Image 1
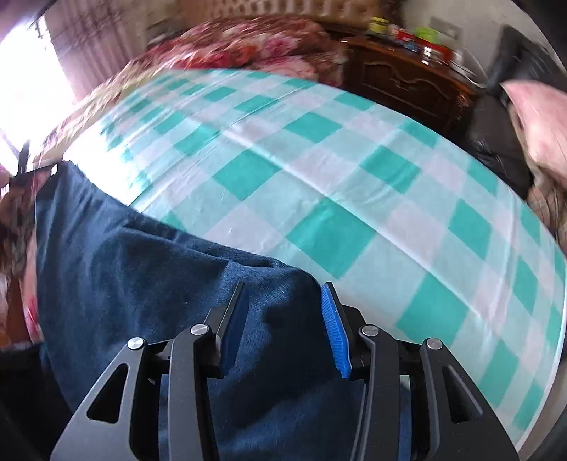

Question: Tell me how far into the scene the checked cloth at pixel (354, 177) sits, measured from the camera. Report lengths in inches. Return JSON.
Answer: {"result_in": 8}

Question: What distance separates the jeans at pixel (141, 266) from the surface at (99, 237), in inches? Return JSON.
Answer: {"result_in": 3}

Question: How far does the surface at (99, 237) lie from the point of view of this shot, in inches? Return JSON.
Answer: {"result_in": 7}

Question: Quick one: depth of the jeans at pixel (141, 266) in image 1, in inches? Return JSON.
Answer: {"result_in": 6}

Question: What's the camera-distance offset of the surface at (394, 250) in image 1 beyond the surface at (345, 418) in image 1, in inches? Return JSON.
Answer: {"result_in": 3}

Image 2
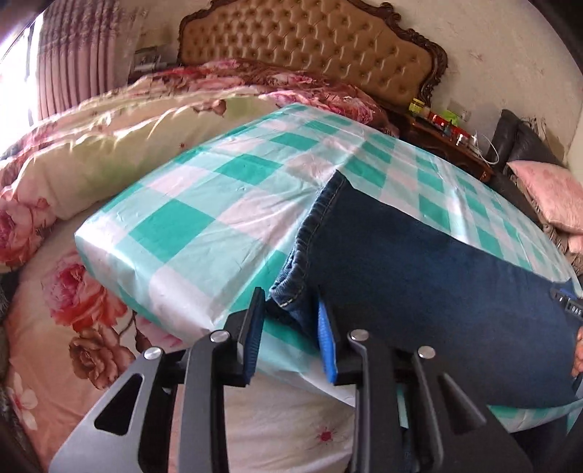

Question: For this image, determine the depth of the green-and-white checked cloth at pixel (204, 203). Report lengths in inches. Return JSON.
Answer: {"result_in": 7}

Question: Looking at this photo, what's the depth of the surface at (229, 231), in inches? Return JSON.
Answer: {"result_in": 7}

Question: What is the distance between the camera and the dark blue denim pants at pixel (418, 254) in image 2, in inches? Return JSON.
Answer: {"result_in": 7}

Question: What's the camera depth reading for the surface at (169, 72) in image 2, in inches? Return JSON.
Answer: {"result_in": 30}

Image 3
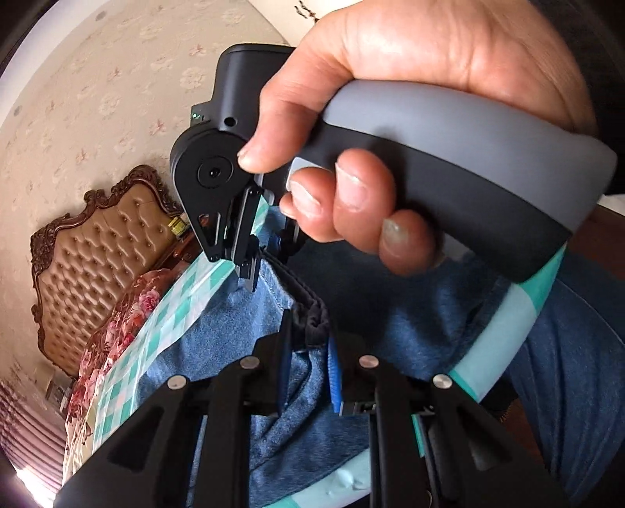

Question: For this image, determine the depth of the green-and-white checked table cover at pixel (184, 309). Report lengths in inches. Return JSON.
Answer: {"result_in": 16}

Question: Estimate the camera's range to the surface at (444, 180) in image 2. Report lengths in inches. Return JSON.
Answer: {"result_in": 14}

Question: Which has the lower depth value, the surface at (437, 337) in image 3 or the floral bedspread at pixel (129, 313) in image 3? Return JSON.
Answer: {"result": "surface at (437, 337) in image 3"}

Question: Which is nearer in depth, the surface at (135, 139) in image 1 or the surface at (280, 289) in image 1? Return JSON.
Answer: {"result": "surface at (280, 289) in image 1"}

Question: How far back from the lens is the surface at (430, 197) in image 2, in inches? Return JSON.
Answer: {"result_in": 11}

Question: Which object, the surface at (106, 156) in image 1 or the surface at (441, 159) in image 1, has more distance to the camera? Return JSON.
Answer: {"result": "surface at (106, 156) in image 1"}

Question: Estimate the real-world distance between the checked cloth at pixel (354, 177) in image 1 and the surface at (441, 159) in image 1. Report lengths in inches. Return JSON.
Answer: {"result_in": 5}

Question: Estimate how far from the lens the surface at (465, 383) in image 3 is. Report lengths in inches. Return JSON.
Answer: {"result_in": 3}

